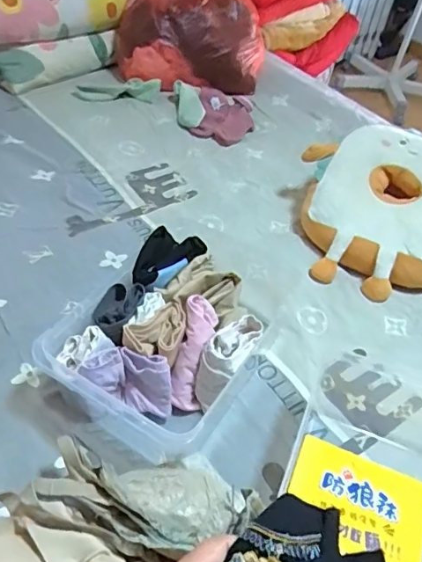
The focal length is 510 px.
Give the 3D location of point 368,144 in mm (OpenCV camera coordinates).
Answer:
(273, -237, 915)

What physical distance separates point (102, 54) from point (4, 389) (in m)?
0.908

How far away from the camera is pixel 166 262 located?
0.716 meters

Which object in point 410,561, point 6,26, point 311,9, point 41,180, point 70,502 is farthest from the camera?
point 311,9

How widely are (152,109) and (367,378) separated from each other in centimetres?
75.5

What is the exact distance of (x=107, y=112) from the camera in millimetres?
1174

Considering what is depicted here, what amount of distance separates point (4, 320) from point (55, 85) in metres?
0.716

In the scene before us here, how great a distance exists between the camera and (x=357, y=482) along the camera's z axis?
2.102 feet

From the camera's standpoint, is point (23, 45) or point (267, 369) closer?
point (267, 369)

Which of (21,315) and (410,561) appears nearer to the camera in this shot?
(410,561)

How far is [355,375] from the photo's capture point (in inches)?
29.94

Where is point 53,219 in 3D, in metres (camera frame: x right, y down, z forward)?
(-0.284, -0.111, 0.906)

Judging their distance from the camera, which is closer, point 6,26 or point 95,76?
point 6,26

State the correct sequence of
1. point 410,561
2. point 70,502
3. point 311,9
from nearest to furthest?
point 70,502, point 410,561, point 311,9

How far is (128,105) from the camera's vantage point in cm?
118.2

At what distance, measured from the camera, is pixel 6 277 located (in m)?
0.806

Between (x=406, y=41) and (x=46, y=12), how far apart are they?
1.679m

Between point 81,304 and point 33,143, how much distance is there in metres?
0.451

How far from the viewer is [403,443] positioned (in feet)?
2.285

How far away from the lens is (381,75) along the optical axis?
7.456 feet

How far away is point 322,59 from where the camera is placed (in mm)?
1720

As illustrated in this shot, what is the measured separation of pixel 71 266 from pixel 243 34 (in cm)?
69.5

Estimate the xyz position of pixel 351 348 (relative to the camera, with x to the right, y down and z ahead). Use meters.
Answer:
(0.214, 0.104, 0.793)
